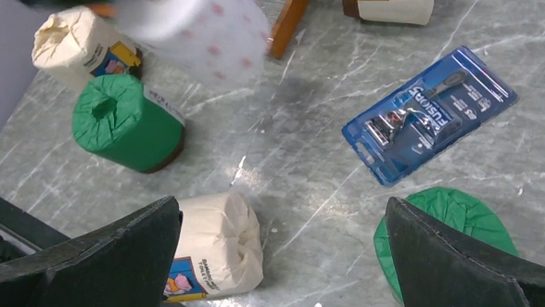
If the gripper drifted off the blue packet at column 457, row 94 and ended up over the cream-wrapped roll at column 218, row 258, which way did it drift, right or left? left
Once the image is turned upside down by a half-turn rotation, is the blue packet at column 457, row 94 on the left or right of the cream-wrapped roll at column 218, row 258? left
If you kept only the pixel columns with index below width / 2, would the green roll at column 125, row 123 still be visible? yes
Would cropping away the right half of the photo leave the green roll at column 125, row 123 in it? yes
